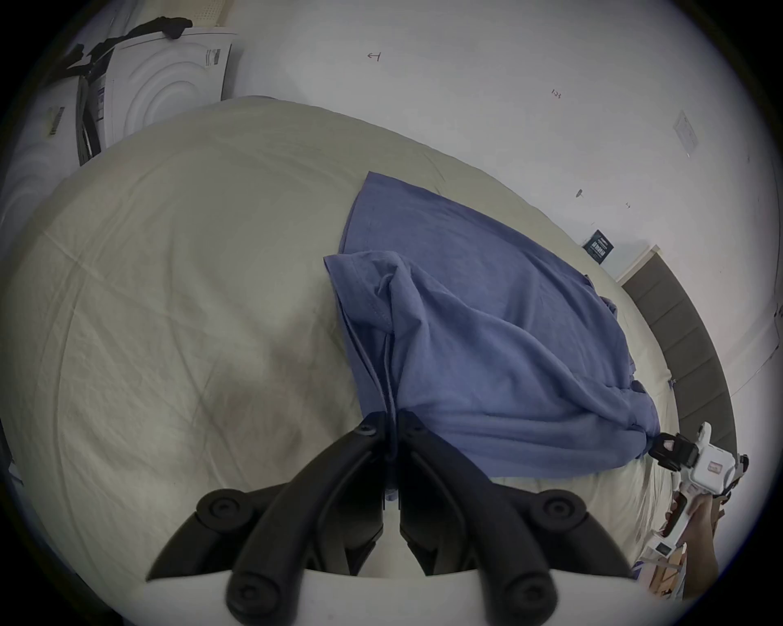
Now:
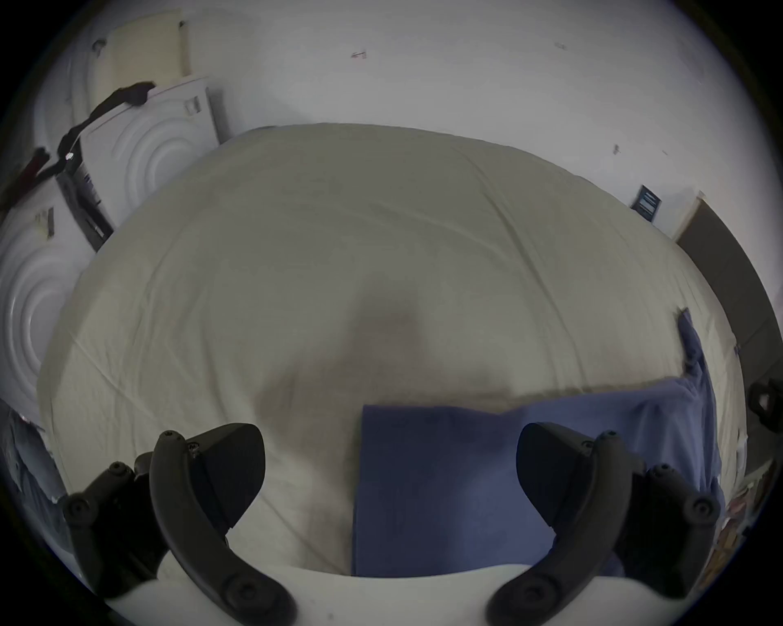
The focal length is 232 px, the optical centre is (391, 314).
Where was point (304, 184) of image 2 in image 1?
[285, 142]
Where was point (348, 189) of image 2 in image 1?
[316, 152]
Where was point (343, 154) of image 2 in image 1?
[323, 132]
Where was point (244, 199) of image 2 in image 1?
[237, 141]
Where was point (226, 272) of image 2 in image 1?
[211, 178]
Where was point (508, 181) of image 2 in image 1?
[452, 181]
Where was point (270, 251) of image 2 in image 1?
[248, 172]
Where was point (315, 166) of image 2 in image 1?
[298, 133]
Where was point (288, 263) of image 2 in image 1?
[257, 180]
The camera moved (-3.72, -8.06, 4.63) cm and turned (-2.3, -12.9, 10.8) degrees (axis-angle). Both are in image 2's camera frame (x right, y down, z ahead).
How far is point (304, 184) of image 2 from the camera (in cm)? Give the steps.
Match in image 1: (285, 142)
Lens distortion: too large to triangulate
Depth by eye ≈ 22.5 cm
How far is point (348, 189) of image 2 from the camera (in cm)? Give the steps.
Match in image 1: (316, 152)
Lens distortion: too large to triangulate
Depth by eye ≈ 22.2 cm
